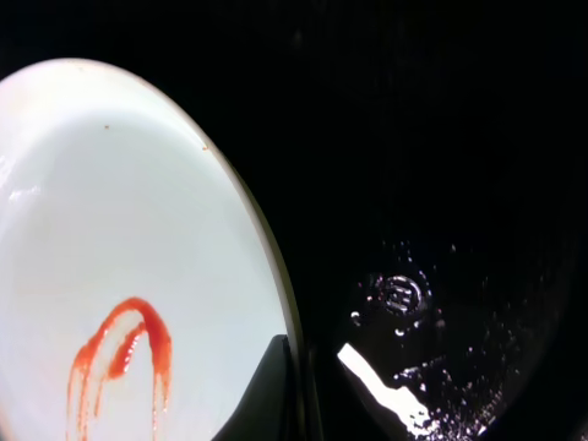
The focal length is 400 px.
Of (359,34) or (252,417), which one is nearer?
(252,417)

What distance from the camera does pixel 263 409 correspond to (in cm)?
6.1

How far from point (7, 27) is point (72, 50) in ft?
0.126

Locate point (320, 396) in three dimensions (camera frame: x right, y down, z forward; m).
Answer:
(0.004, 0.028, 0.064)

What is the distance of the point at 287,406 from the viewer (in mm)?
68

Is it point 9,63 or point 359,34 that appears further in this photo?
point 9,63

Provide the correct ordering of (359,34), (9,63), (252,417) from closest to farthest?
(252,417) → (359,34) → (9,63)

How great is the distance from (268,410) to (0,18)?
0.201m

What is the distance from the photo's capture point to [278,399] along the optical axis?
0.211 feet

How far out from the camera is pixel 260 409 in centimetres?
6.1

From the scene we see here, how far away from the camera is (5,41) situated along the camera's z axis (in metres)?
0.169

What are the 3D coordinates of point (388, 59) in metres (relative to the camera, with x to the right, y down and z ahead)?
(0.028, -0.047, 0.116)

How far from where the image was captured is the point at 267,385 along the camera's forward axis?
0.223ft

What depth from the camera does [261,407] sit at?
0.203 ft

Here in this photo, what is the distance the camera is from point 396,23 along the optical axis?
0.374 feet

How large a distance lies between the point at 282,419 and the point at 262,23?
0.382 ft

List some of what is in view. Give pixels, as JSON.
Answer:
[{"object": "plate", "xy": [83, 245]}]

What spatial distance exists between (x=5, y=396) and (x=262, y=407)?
0.538 ft
